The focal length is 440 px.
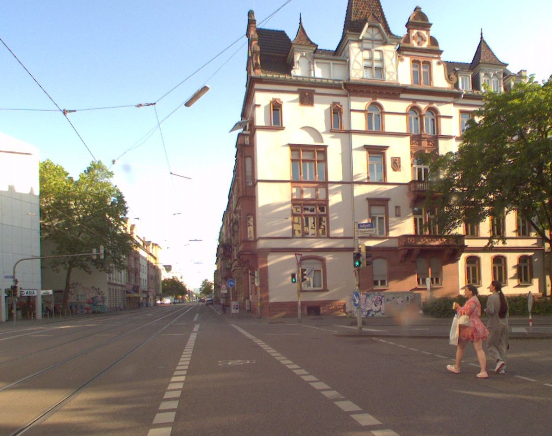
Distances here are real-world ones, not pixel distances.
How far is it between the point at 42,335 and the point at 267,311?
45.5ft

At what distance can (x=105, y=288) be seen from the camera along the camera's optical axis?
62.7m

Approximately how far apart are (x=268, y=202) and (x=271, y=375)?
24040 millimetres

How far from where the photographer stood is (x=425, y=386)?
663 cm

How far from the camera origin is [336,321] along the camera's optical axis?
83.0 feet

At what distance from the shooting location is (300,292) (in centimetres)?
3094

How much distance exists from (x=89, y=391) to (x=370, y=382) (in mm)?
4763

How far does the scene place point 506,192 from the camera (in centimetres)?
2116

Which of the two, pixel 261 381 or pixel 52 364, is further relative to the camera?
pixel 52 364

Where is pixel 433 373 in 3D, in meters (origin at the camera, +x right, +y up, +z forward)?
(2.97, -2.85, 7.69)

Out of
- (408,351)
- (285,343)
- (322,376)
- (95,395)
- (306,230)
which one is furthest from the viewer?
(306,230)

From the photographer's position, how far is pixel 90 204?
55740mm

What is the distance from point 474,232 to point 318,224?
13.8 metres

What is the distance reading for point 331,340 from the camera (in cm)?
1373

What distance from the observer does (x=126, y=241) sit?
57054 millimetres

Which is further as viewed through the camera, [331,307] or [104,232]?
[104,232]

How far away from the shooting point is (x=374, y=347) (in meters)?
11.9

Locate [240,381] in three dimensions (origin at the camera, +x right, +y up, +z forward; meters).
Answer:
(-0.62, -2.83, 7.36)

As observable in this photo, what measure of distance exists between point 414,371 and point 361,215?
986 inches

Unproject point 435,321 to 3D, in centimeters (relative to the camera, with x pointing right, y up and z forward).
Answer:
(866, -548, 2254)

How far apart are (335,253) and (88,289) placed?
43784 mm

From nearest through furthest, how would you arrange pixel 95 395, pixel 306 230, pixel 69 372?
1. pixel 95 395
2. pixel 69 372
3. pixel 306 230

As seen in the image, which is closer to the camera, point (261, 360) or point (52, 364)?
point (261, 360)
